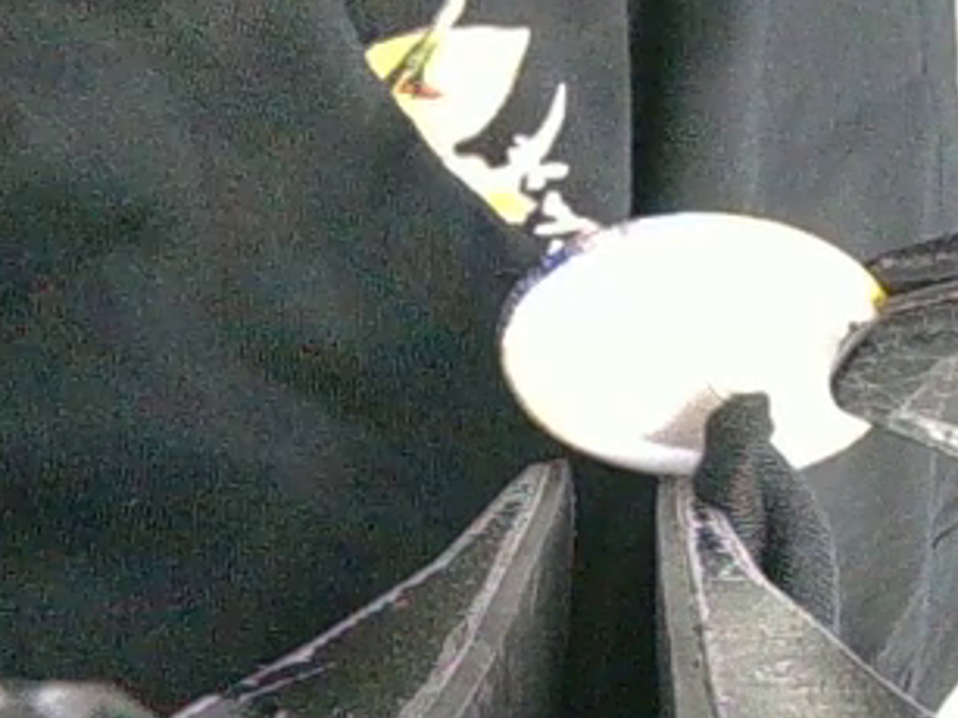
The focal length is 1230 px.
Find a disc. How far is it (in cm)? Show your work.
Location: (669, 313)
Edges: (503, 343), (844, 343)
Size in pixels = 844 - 503 = 341 px
Physical size ≈ 3.5 cm
Distance from the camera = focal length × physical size / size in pixels = 1230 × 3.5 / 341 = 12.6 cm
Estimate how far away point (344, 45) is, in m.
0.153
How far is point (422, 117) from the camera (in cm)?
17.1
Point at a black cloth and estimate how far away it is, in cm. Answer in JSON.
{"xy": [85, 288], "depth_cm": 12.7}
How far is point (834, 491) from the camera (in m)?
0.311
